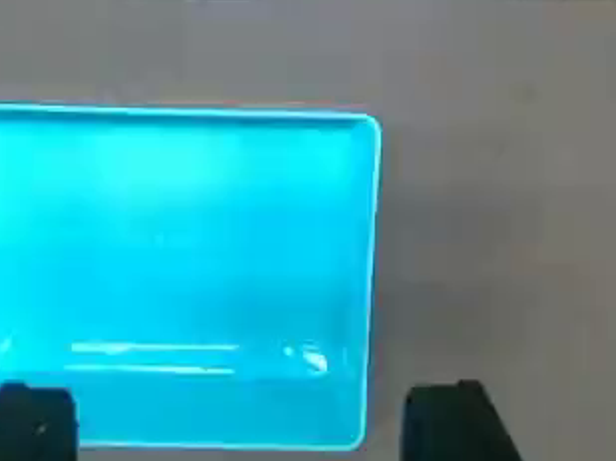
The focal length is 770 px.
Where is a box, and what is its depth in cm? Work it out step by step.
Position in the image: (136, 266)
Endpoints: (132, 448), (140, 109)
Span in pixels = sqrt((140 - 132)^2 + (448 - 109)^2) = 339 px
Actual span ≈ 25.2 cm
Depth = focal length * actual span / span in pixels = 770 * 25.2 / 339 = 57.2 cm
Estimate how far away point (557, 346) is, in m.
0.647
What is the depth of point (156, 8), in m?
0.598
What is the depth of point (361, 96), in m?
0.612
